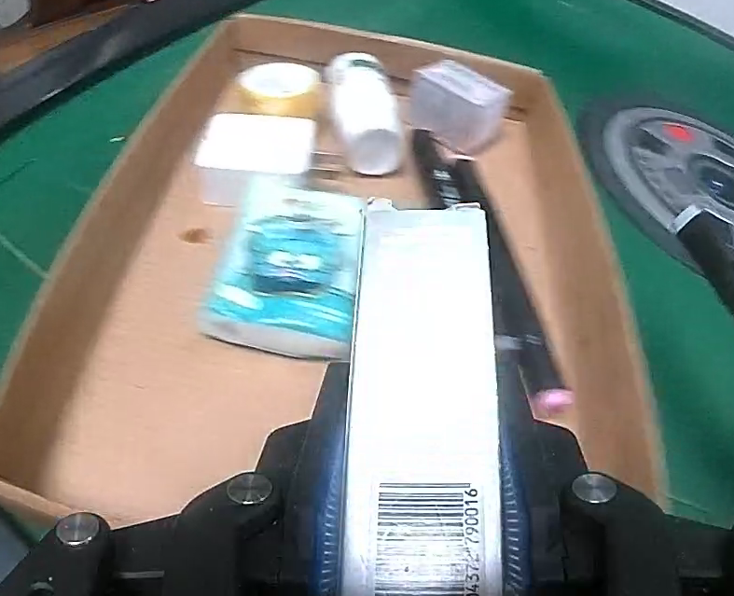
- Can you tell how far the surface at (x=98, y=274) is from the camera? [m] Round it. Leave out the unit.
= 0.20
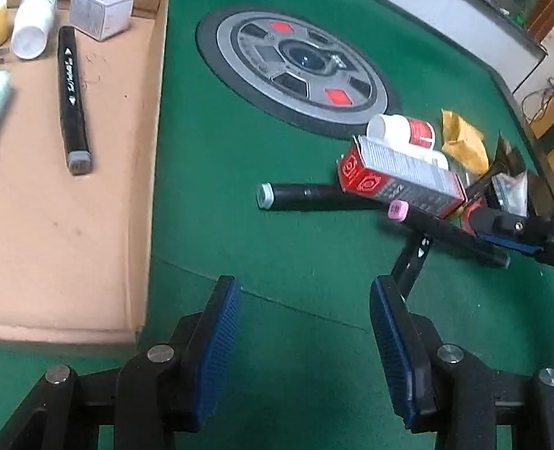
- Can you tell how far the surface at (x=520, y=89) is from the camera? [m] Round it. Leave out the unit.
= 1.27
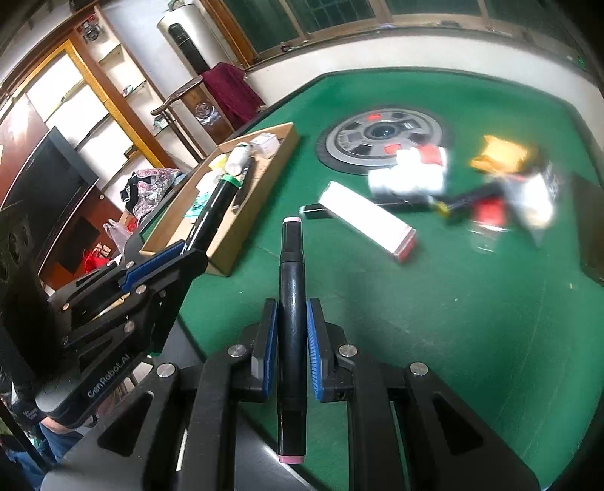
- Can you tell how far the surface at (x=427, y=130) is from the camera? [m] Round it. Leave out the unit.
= 0.26
